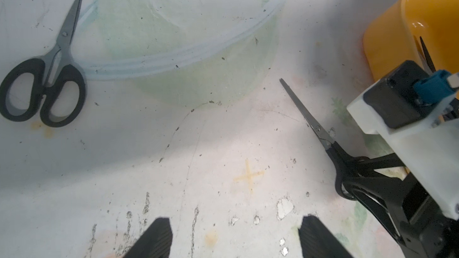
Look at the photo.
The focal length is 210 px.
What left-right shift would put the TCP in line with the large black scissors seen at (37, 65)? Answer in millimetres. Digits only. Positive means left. 169
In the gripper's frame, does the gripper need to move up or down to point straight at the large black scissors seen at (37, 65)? up
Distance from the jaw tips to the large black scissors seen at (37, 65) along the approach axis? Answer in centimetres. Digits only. 11.1
